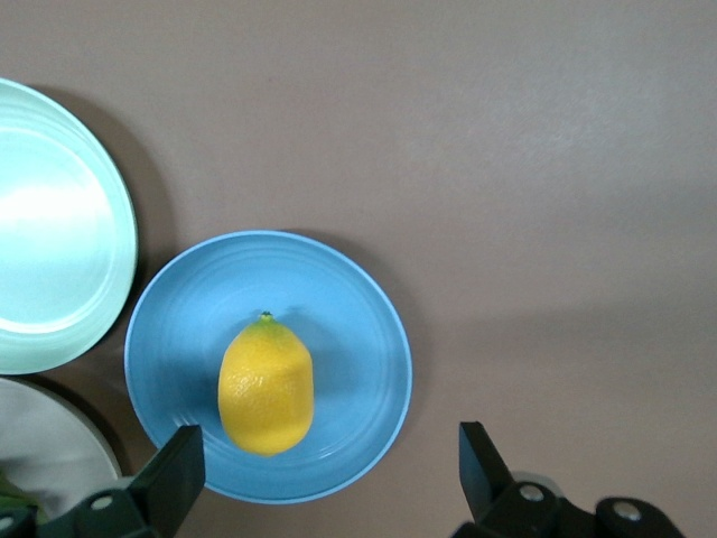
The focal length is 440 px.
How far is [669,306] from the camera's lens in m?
0.298

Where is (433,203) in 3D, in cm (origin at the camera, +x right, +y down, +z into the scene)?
(4.8, -4.6, 29.3)

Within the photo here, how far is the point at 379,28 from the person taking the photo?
276 mm

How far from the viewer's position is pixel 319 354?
30.2 cm

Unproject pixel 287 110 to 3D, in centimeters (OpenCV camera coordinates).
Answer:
(-4.9, -10.6, 28.6)

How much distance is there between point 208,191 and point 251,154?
0.128ft

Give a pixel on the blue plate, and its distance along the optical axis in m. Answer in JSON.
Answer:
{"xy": [348, 319], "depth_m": 0.296}

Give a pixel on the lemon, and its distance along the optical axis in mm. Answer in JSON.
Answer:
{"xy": [266, 387], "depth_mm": 250}

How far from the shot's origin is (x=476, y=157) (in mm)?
287

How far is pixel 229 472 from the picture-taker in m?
0.312

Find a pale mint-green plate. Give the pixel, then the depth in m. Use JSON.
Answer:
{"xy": [45, 248], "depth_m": 0.293}

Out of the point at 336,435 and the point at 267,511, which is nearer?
the point at 336,435

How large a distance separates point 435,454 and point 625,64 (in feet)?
0.971

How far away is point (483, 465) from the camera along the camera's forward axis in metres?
0.119

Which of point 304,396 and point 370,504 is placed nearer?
point 304,396

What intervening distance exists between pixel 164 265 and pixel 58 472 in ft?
0.574

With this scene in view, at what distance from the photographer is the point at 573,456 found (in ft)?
1.047

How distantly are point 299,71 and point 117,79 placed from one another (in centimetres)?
12.3

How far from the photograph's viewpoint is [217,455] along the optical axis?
0.312 meters
